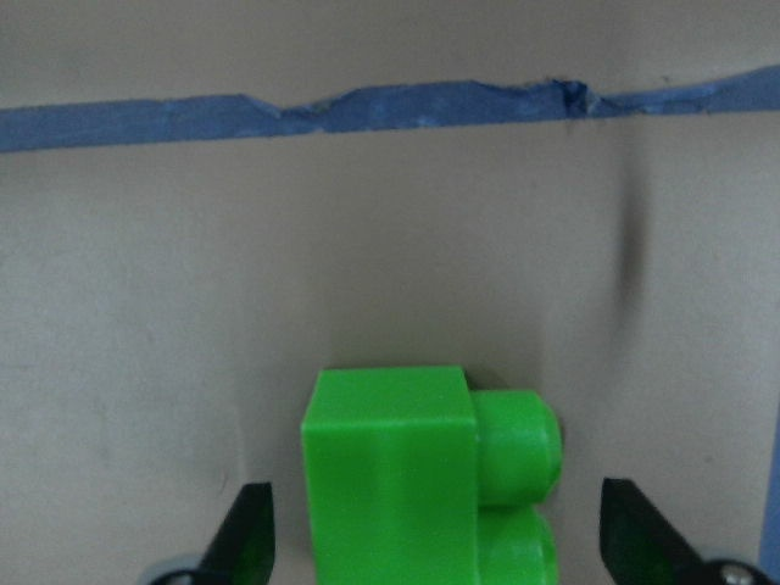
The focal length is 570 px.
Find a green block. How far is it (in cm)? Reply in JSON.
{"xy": [416, 457], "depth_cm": 12.3}
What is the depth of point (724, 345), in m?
0.148
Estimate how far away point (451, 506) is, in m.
0.125
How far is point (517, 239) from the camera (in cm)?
14.2
